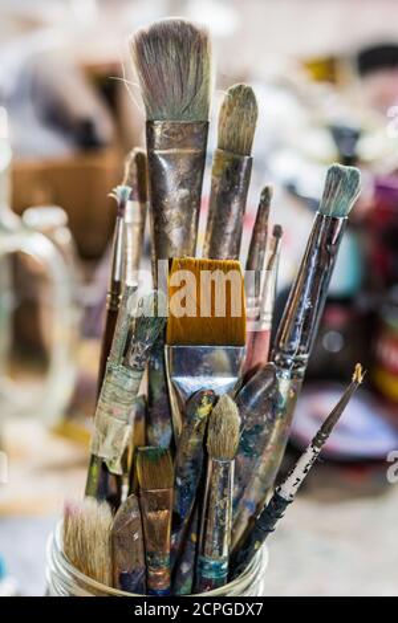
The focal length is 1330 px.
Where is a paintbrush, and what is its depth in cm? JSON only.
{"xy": [171, 162], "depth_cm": 43.3}
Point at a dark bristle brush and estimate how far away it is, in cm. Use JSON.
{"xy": [291, 485], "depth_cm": 43.1}
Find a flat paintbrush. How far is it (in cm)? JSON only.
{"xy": [304, 316], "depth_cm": 44.1}
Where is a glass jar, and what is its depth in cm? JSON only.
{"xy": [89, 587], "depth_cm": 43.2}
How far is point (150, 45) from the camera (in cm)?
42.6
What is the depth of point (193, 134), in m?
0.434
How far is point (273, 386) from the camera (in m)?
0.437
